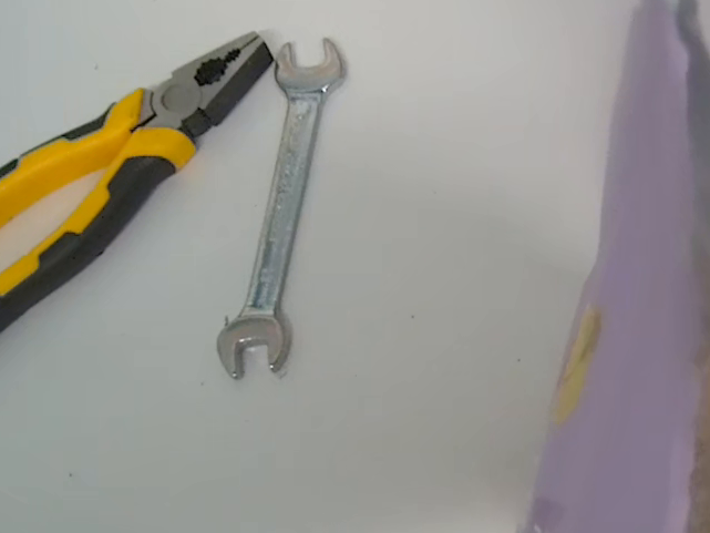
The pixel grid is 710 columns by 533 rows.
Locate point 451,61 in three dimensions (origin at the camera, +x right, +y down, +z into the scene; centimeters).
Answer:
(4.8, -8.9, 36.3)

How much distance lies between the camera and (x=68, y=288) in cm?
36.1

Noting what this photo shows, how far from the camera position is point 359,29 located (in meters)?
0.381

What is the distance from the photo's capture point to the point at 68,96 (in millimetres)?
400

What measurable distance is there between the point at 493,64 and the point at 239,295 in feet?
0.490

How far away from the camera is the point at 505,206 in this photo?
1.076 feet

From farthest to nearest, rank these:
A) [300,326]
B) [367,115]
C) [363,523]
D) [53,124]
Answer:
[53,124], [367,115], [300,326], [363,523]

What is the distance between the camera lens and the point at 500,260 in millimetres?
319

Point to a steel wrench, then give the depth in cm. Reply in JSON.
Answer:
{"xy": [279, 203], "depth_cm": 35.1}

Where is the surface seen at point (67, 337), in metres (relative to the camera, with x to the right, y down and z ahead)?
(-0.109, 0.030, 0.352)

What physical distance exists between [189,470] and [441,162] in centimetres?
15.7

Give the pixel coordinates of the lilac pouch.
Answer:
[618, 513]

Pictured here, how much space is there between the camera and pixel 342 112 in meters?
0.365

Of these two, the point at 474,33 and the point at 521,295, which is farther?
the point at 474,33

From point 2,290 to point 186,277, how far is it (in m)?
0.064

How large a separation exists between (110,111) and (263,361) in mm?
121

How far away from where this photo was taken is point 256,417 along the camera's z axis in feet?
1.044

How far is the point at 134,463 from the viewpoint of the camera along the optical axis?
0.324 meters

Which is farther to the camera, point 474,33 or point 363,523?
point 474,33
